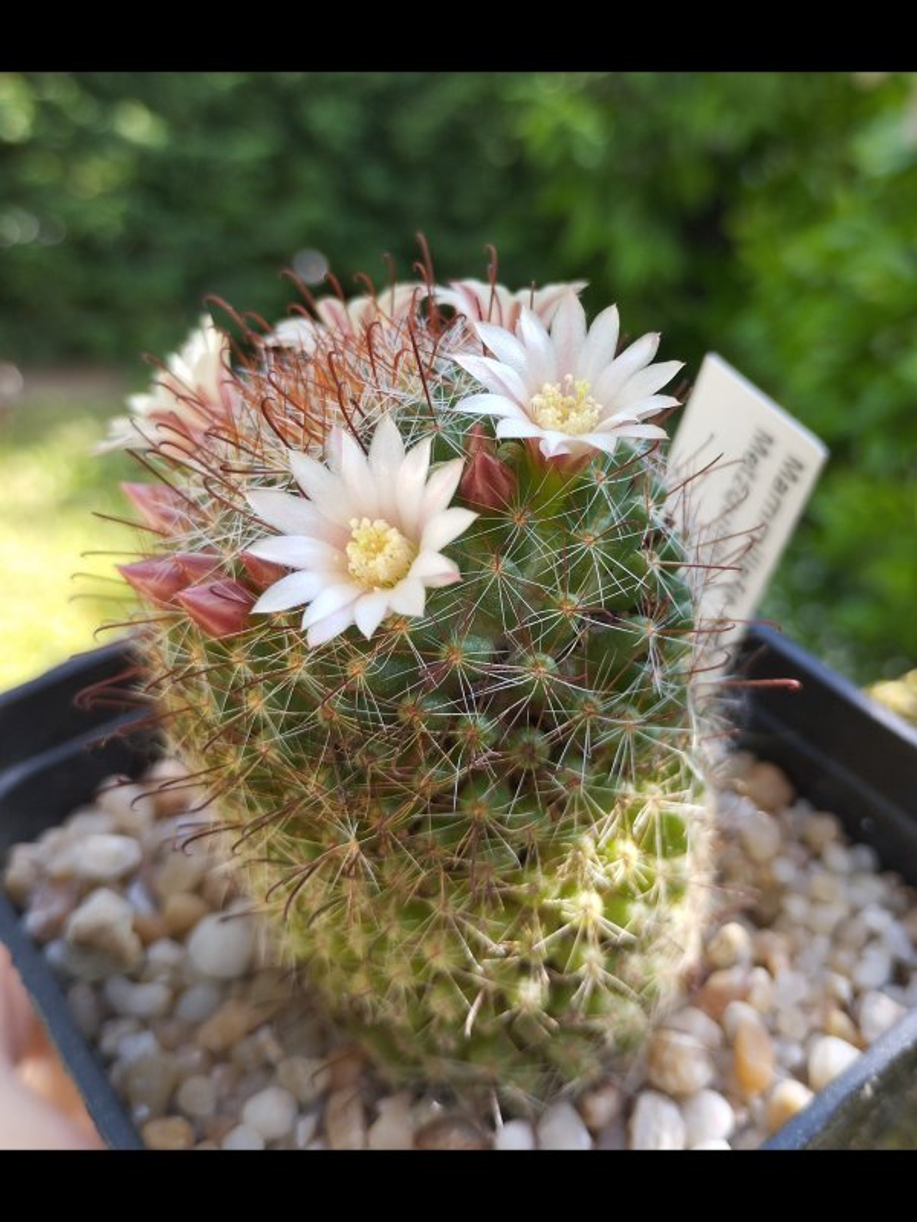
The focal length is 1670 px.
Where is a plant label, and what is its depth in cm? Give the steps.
Location: (738, 488)
Opposite edges: (732, 640), (738, 375)
Apparent size = sqrt((738 - 732)**2 + (640 - 375)**2) = 265 px
Real size ~ 3.1 cm
Depth = focal length * real size / apparent size = 1670 * 3.1 / 265 = 19.5 cm
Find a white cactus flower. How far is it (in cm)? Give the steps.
Location: (359, 532)
Opposite edges: (259, 611), (460, 459)
Apparent size = sqrt((460 - 259)**2 + (611 - 459)**2) = 252 px
Real size ~ 2.2 cm
Depth = focal length * real size / apparent size = 1670 * 2.2 / 252 = 14.6 cm
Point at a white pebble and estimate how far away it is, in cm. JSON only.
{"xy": [106, 927], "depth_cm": 19.0}
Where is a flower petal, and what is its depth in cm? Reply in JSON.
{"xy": [411, 488], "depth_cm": 14.2}
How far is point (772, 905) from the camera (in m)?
0.202
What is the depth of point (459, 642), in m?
0.146
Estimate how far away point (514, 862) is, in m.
0.152
